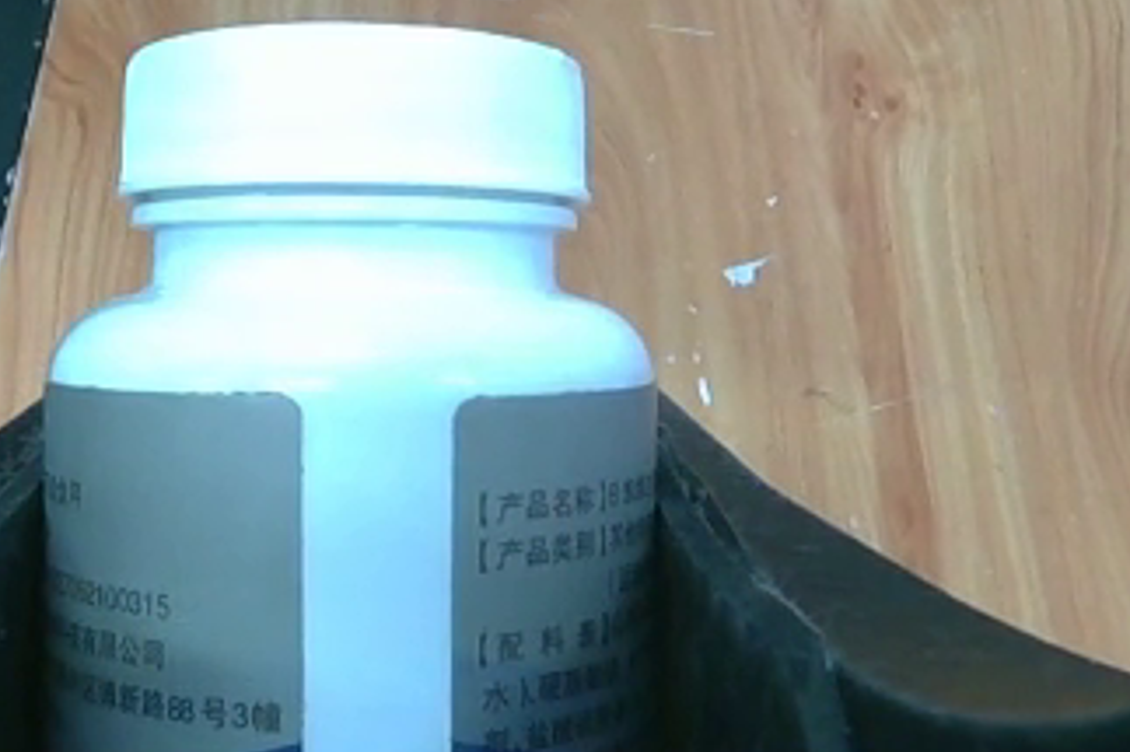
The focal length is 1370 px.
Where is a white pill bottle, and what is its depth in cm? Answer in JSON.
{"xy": [344, 655], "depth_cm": 8.9}
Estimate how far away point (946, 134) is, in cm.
43.9
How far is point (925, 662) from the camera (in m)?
0.073
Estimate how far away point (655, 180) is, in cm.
42.7
